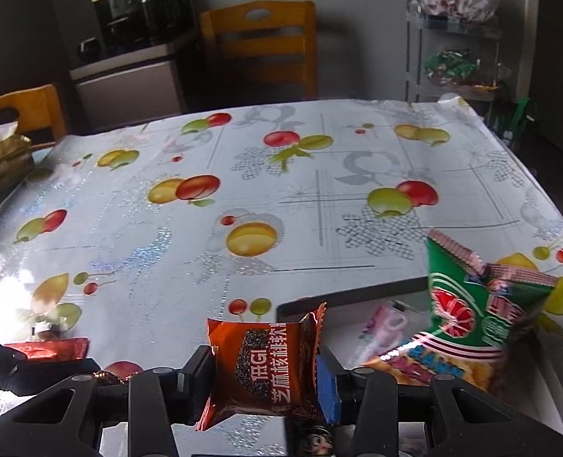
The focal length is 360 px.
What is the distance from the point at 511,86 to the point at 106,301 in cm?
168.0

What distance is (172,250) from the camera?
384 millimetres

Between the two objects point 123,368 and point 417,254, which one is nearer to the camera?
point 123,368

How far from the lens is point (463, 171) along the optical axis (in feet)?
1.451

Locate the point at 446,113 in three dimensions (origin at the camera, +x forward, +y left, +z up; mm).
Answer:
(571, -285, 204)

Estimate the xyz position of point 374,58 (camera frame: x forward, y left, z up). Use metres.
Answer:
(1.339, -0.374, 0.688)

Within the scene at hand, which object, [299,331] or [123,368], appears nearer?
[299,331]

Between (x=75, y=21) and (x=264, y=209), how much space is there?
1.523 m

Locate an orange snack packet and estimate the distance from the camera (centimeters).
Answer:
(264, 367), 12.8 centimeters

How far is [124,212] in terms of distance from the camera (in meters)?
0.453

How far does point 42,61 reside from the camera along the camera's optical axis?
1192mm

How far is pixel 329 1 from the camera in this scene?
1.211m

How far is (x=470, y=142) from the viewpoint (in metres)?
0.485

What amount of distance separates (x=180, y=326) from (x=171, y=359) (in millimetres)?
33

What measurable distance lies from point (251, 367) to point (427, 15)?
4.227 feet

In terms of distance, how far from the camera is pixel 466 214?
37.9 cm

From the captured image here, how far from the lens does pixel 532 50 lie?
119.1 cm

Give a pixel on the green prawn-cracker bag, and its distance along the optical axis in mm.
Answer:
[474, 318], 191 mm

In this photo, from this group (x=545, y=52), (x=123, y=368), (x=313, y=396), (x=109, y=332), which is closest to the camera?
(x=313, y=396)
